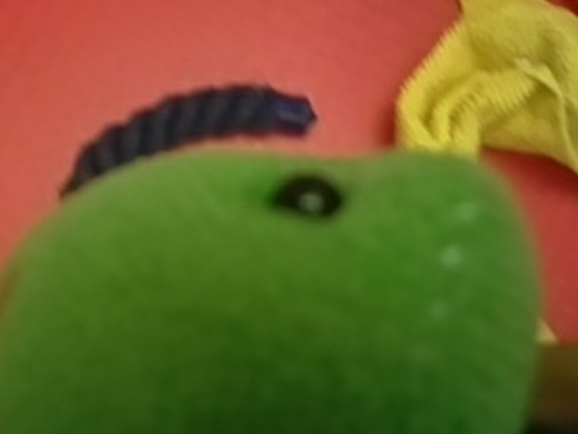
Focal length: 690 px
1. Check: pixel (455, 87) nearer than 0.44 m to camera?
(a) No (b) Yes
b
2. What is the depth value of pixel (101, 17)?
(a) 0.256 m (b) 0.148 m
a
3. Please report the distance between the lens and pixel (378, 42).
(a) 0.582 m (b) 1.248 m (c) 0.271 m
c
